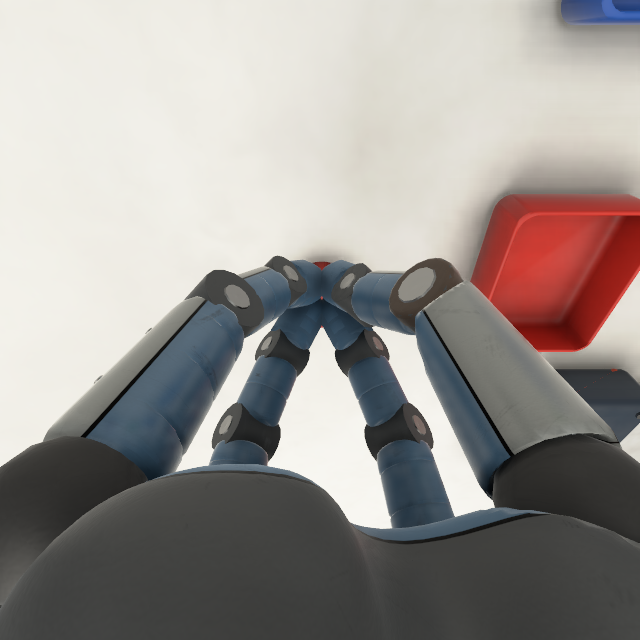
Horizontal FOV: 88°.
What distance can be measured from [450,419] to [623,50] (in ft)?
0.745

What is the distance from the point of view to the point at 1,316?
27.9cm

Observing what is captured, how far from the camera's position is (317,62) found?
17.4 cm

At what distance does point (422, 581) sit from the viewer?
43 millimetres

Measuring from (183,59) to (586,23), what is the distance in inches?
7.66

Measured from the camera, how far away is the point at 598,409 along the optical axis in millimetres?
282

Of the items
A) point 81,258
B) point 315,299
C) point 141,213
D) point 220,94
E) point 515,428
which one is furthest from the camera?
point 81,258

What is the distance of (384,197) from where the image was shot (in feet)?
0.711

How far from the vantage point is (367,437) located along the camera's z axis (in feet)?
0.474

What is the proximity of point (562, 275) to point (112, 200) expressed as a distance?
32.3 cm

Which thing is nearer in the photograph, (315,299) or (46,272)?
(315,299)

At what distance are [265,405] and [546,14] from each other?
0.230 m

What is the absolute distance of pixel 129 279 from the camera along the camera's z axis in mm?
256

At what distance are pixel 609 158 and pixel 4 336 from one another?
476mm

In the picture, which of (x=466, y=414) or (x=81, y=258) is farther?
(x=81, y=258)

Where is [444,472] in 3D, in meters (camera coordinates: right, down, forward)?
(0.165, 0.202, 0.439)

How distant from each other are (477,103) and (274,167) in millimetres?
120

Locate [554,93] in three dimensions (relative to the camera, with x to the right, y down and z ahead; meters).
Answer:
(0.128, -0.124, 0.182)

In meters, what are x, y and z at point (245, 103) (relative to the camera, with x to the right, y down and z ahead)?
(-0.041, -0.120, 0.185)

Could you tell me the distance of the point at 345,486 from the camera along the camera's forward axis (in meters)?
0.464

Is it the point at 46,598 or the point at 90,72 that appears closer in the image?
the point at 46,598

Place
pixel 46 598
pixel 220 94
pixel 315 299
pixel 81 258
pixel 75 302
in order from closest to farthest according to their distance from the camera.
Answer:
pixel 46 598 < pixel 315 299 < pixel 220 94 < pixel 81 258 < pixel 75 302

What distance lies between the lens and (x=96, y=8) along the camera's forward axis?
0.161m
